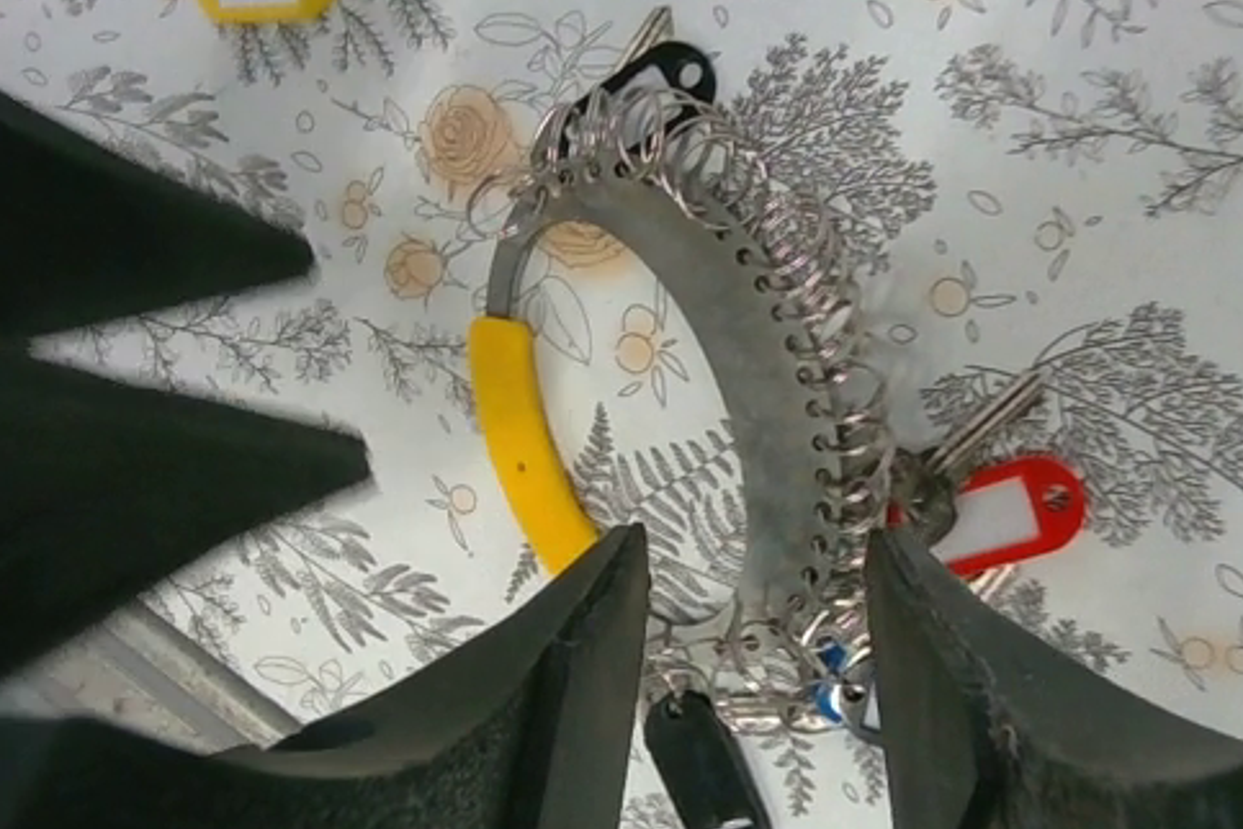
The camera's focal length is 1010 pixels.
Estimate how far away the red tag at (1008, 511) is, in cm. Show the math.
Real size ~ 3.1 cm
Endpoints: (950, 530), (1083, 489)
Size in pixels = sqrt((1083 - 950)**2 + (530 - 489)**2) = 139 px
Depth = focal length * real size / size in pixels = 1010 * 3.1 / 139 = 22.5 cm
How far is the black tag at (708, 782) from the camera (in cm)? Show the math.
Real size ~ 2.1 cm
Endpoints: (672, 798), (748, 766)
Size in pixels = sqrt((748 - 672)**2 + (798 - 766)**2) = 82 px
Depth = focal length * real size / size in pixels = 1010 * 2.1 / 82 = 25.9 cm
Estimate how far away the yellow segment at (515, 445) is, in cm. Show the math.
Real size ~ 1.8 cm
Endpoints: (489, 455), (550, 434)
Size in pixels = sqrt((550 - 489)**2 + (455 - 434)**2) = 65 px
Depth = focal length * real size / size in pixels = 1010 * 1.8 / 65 = 28.0 cm
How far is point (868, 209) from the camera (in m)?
0.238
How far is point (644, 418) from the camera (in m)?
0.260
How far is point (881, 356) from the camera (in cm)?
23.9
